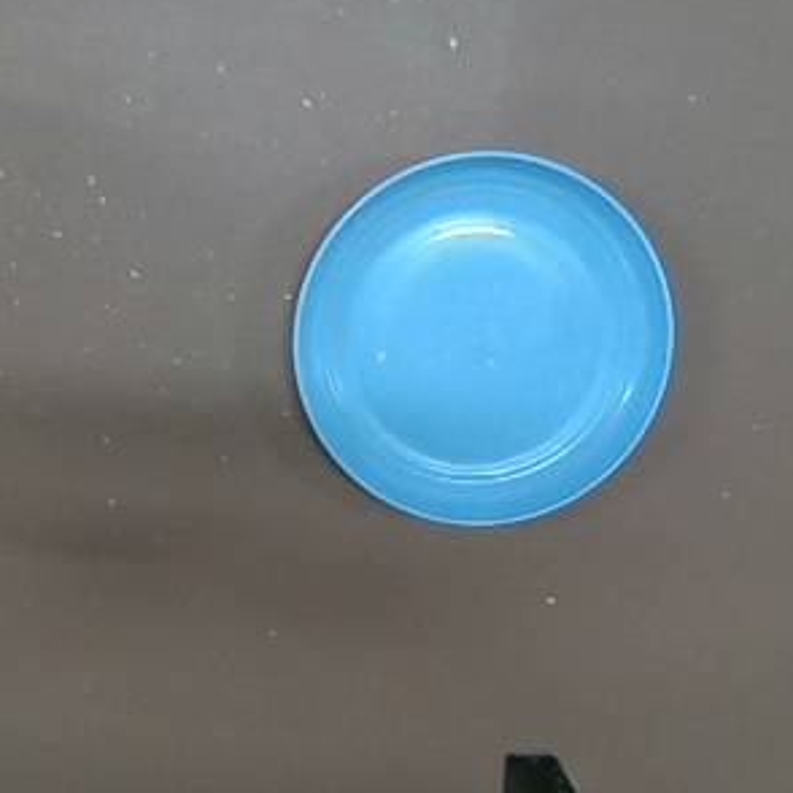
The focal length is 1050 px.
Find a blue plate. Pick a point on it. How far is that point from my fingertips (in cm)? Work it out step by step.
Where the fingertips would meet: pixel (199, 776), depth ≈ 16.4 cm
Blue plate: pixel (486, 327), depth ≈ 56.4 cm
Ahead = object depth - fingertip depth = 56.4 - 16.4 = 40.0 cm
Right of the fingertips ≈ 13.0 cm
Down from the fingertips ≈ -9.1 cm
Total distance = √(ahead² + right² + down²) = √(40.0² + 13.0² + (-9.1)²) = 43.0 cm
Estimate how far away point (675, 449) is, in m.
0.582
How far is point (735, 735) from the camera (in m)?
0.613
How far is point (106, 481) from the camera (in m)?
0.588
